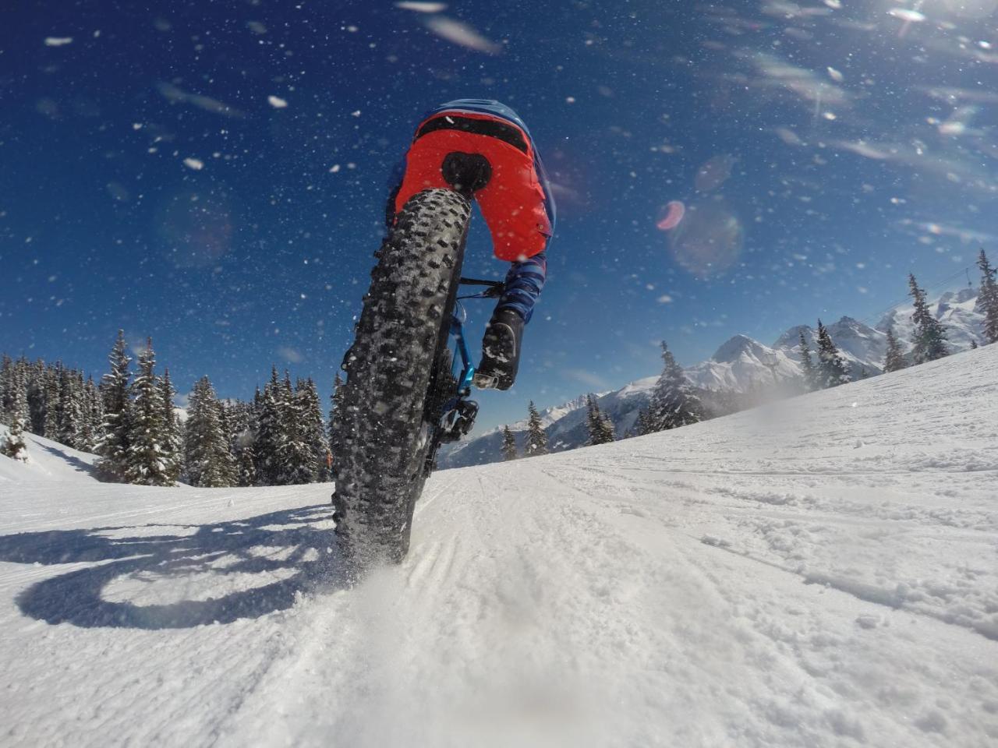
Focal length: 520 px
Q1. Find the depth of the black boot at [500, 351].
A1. 1411 millimetres

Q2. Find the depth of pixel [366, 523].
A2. 1083 millimetres

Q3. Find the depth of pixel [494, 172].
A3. 1556 millimetres

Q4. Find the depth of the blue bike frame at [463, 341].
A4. 1606 millimetres

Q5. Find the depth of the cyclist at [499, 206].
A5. 1597 millimetres

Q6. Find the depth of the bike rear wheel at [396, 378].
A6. 1063 millimetres

